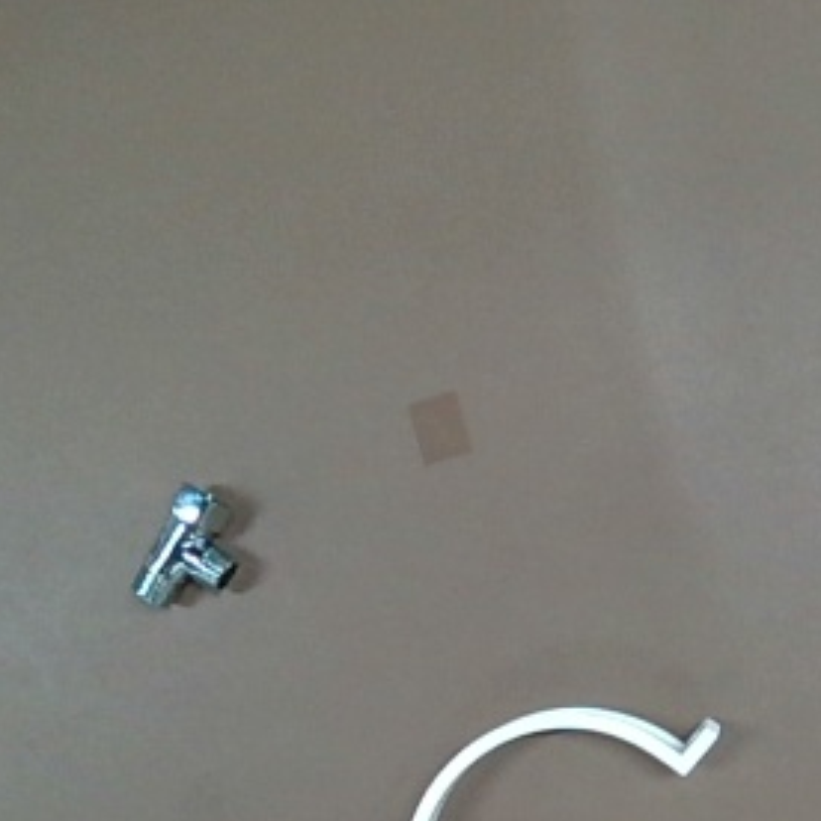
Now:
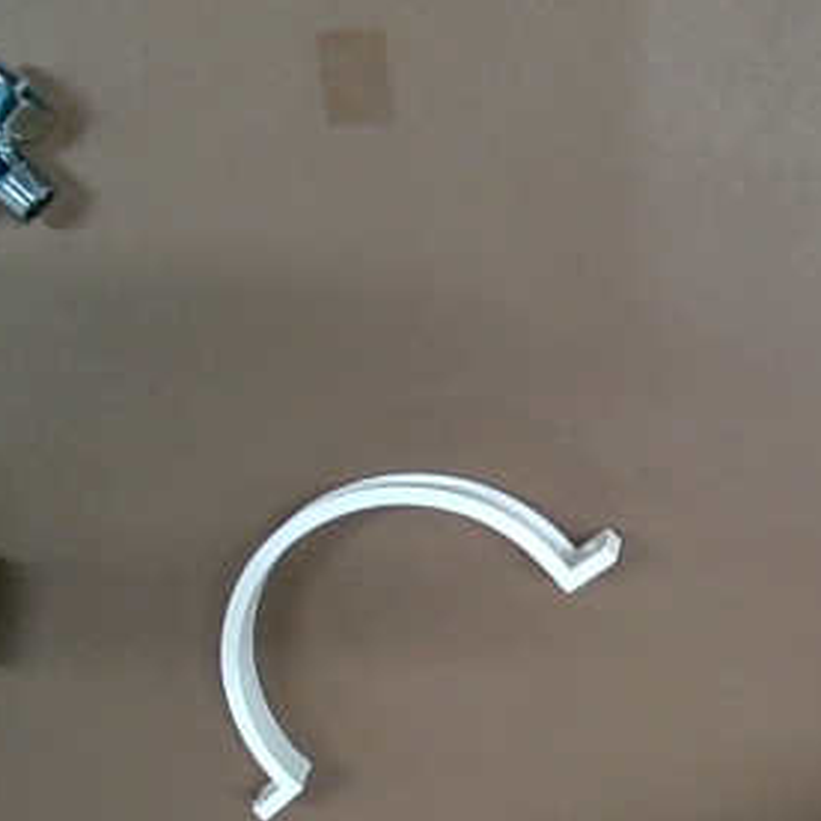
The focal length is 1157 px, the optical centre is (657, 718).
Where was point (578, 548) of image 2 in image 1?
[685, 741]
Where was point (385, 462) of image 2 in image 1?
[513, 707]
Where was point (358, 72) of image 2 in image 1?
[441, 424]
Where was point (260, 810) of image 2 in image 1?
out of view
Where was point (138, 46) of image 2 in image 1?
[285, 449]
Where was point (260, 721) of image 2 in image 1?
out of view
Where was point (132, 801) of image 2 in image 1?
out of view
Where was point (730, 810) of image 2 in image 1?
out of view
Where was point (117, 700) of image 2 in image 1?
out of view
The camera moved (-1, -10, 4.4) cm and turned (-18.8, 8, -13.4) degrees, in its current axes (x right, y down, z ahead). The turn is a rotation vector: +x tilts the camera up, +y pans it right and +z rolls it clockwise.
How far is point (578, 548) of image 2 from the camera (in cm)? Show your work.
Match in image 1: (685, 741)
Lens distortion: small
With the camera's turn undone = (685, 741) rotated by (18.8, -8, 13.4) degrees = (560, 338)
Shift in y = 338 - 548 = -210 px
Pixels from centre = 338 - 718 = -380 px
Depth = (focal length * move down - pixels from centre * move ahead) / shift = (1157 * (-10) - (-380) * 4.4) / (-210) = (-11570 - (-1672)) / (-210) = -9898 / (-210) = 47.1 cm
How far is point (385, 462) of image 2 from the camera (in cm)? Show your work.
Match in image 1: (513, 707)
Lens distortion: small
With the camera's turn undone = (513, 707) rotated by (18.8, -8, 13.4) degrees = (384, 251)
Shift in y = 251 - 462 = -211 px
Pixels from centre = 251 - 718 = -467 px
Depth = (focal length * move down - pixels from centre * move ahead) / shift = (1157 * (-10) - (-467) * 4.4) / (-211) = (-11570 - (-2054.8)) / (-211) = -9515.2 / (-211) = 45.1 cm
